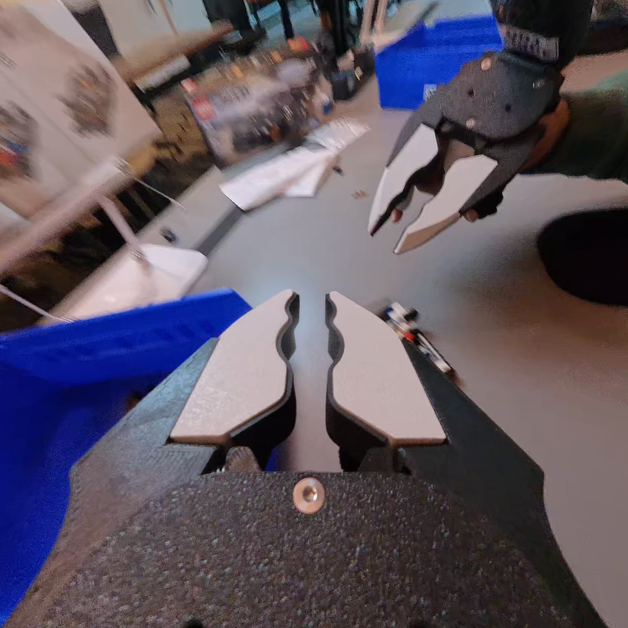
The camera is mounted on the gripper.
- So is pixel 9,339 further from the camera than 200 mm, would you say?
- Yes
- How much distance separates the camera from pixel 257,80 (mm)?
- Approx. 494 mm
- So how far away from us is pixel 4,55 in this picture (mm)?
- Approx. 226 mm
- From the camera's viewpoint, is pixel 417,407 closer in than pixel 19,327?
- Yes
- Depth-wise, which is further back, pixel 208,88 or pixel 116,238?
- Pixel 116,238
- Pixel 4,55 is how far from pixel 19,327 (mm)?
- Approx. 1962 mm
